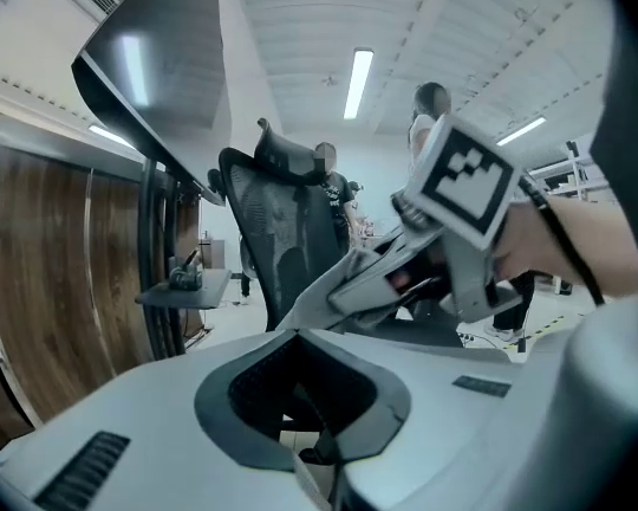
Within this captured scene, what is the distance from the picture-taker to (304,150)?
0.587 meters

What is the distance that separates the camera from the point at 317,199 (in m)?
0.671

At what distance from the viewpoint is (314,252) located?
59.3 cm

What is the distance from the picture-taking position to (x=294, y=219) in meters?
0.545

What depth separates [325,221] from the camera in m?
0.690

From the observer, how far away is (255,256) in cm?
37.7
